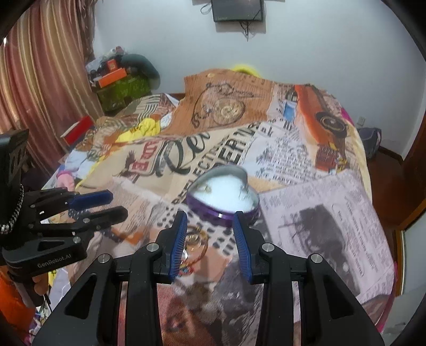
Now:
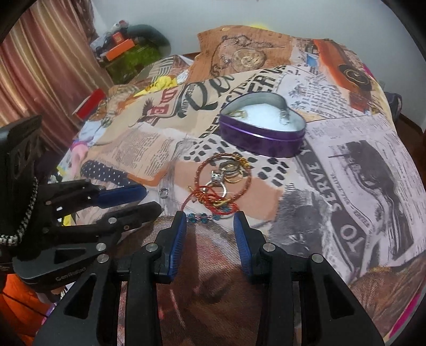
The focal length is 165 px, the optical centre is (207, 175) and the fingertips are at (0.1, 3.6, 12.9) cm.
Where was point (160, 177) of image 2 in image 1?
[138, 238]
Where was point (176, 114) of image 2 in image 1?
[154, 172]
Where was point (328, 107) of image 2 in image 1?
[291, 173]
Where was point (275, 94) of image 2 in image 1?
[240, 166]
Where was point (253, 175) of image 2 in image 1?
[209, 244]
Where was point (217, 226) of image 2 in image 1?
[179, 281]
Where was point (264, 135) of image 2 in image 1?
[221, 213]
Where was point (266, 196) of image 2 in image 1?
[216, 262]
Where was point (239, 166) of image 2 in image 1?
[199, 237]
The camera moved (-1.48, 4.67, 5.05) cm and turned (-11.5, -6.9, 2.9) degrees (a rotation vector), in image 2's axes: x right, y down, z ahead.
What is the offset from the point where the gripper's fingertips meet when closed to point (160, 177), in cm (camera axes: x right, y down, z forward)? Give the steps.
Same point in image 1: (138, 238)
Lens distortion: too large to triangulate
Depth ≈ 18.1 cm
Right of the camera = (x − centre x) × depth ÷ focal length = (160 − 207) × 18.1 ÷ 165 = -5.2 cm
Down from the camera = (y − centre y) × depth ÷ focal length = (177 − 175) × 18.1 ÷ 165 = 0.2 cm
Offset = (right, down, depth) − fingertips = (-5.2, 0.2, 18.1) − (0.1, 3.6, 12.9) = (-5.3, -3.4, 5.2) cm
Between the fingers? no
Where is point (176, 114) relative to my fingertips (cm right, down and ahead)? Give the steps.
Same point in image 1: (154, 172)
Lens distortion: too large to triangulate
Depth ≈ 30.0 cm
Right of the camera ≈ -5.9 cm
Down from the camera ≈ -11.9 cm
Offset = (right, down, depth) − fingertips = (-5.9, -11.9, 30.0) − (0.1, 3.6, 12.9) = (-6.0, -15.5, 17.1) cm
Between the fingers? no
